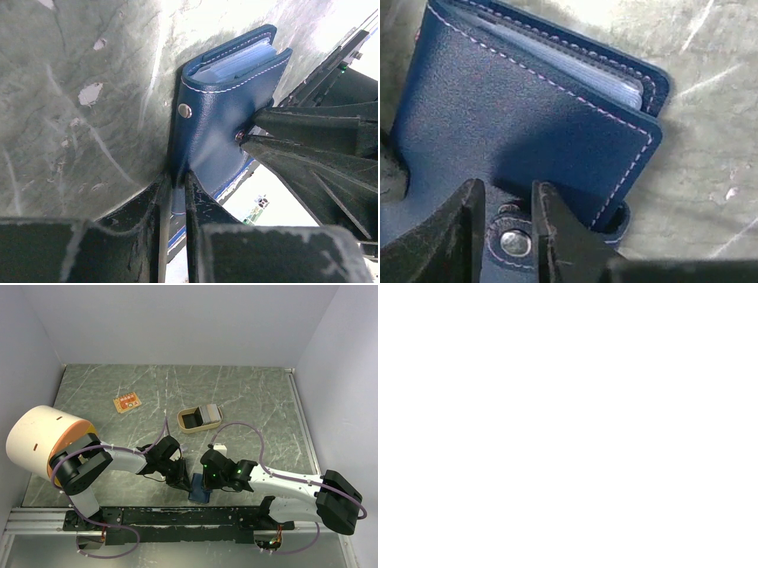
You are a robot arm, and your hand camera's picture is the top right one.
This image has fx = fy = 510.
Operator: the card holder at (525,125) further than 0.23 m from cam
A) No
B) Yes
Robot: A
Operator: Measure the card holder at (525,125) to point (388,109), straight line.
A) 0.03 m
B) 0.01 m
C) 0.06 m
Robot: C
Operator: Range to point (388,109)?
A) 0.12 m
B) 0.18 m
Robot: B
